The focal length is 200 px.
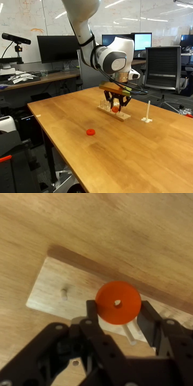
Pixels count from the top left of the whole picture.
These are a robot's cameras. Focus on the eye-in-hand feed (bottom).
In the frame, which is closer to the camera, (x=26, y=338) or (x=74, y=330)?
(x=74, y=330)

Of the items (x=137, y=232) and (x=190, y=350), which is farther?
(x=137, y=232)

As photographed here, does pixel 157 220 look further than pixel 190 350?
Yes

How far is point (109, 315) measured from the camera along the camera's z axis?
0.158 m

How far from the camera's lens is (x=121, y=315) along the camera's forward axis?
158 millimetres

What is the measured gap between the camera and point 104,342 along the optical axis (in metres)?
0.098

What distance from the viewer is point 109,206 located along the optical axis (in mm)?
166

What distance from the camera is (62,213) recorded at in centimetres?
15.9

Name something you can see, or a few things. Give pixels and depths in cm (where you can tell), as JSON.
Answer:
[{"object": "pegs", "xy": [129, 334]}, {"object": "lone end peg", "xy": [64, 294], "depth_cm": 18.7}, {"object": "orange ring", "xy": [118, 292]}, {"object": "wooden stand", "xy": [80, 297], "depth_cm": 19.9}]

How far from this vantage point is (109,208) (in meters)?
0.167

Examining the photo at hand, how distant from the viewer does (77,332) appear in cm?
12.3

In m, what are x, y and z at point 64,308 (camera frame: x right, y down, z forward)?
(-0.033, 0.020, 0.202)

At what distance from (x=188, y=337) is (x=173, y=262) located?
0.120m

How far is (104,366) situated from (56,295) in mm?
122

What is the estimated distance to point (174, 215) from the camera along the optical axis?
184 mm

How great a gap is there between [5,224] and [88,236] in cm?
7.0

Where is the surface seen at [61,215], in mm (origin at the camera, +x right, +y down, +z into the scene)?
(-29, -60, 159)

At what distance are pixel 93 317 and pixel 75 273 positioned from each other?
0.215 ft
